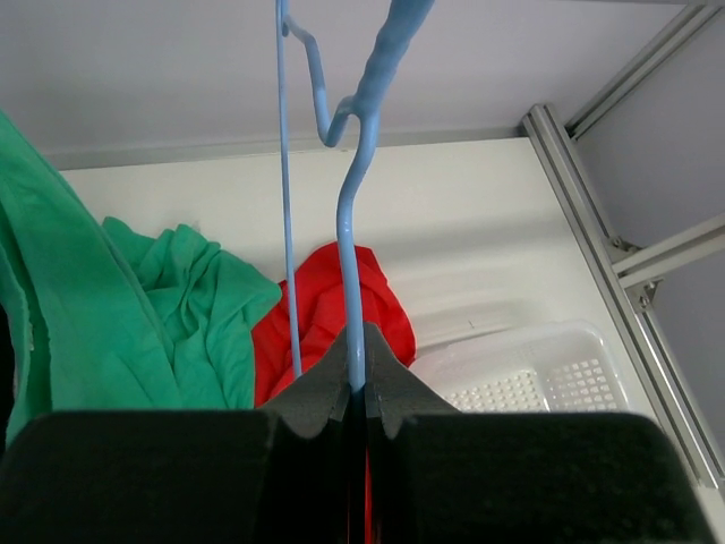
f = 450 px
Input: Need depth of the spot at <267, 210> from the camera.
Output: The depth of the spot at <267, 210> is 59.0 cm.
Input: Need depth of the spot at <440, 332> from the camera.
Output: The depth of the spot at <440, 332> is 59.2 cm.
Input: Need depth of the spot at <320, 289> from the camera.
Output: The depth of the spot at <320, 289> is 55.4 cm.
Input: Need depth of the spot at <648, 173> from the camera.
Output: The depth of the spot at <648, 173> is 70.6 cm.
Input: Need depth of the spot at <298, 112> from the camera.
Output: The depth of the spot at <298, 112> is 60.0 cm.
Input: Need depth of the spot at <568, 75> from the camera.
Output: The depth of the spot at <568, 75> is 68.1 cm.
